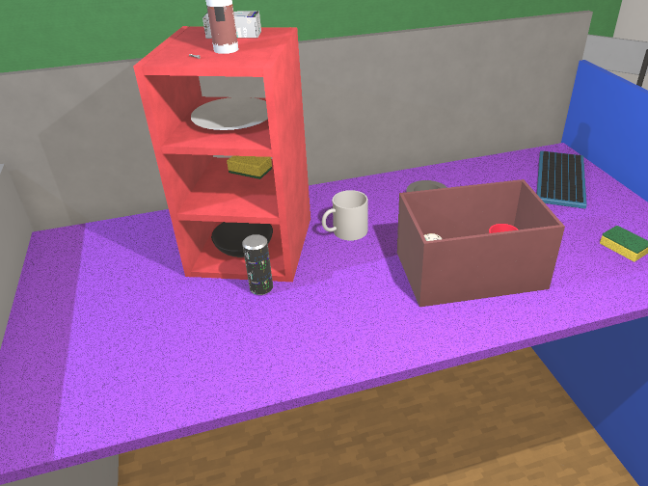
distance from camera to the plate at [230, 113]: 4.1 ft
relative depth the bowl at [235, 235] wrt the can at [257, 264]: 0.7 ft
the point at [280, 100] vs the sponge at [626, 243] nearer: the point at [280, 100]
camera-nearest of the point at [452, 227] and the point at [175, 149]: the point at [175, 149]
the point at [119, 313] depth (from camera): 4.0 ft
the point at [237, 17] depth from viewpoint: 3.7 ft
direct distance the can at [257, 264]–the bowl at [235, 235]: 0.7 ft
